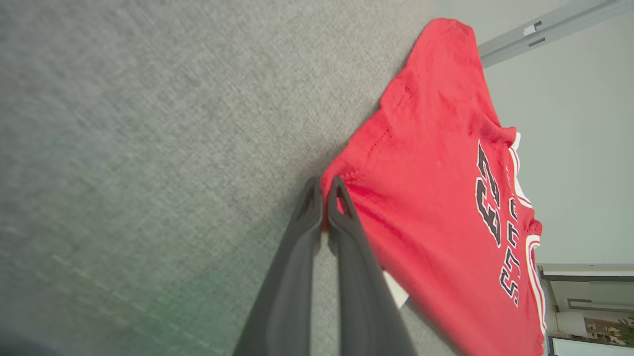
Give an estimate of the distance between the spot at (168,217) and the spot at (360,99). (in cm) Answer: Going straight from the spot at (168,217) to the spot at (360,99) covers 10.3 cm.
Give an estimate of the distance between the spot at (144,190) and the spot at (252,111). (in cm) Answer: Going straight from the spot at (144,190) to the spot at (252,111) covers 4.2 cm.
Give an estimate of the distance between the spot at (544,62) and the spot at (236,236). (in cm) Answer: Going straight from the spot at (544,62) to the spot at (236,236) covers 79.7 cm.
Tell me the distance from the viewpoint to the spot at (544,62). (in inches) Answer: From the viewpoint of this photo, the spot at (544,62) is 22.0 in away.
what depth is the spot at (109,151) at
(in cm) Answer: In camera coordinates, the spot at (109,151) has a depth of 6.3 cm.
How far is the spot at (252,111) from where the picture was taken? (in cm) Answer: Along the camera's viewing axis, the spot at (252,111) is 8.8 cm out.
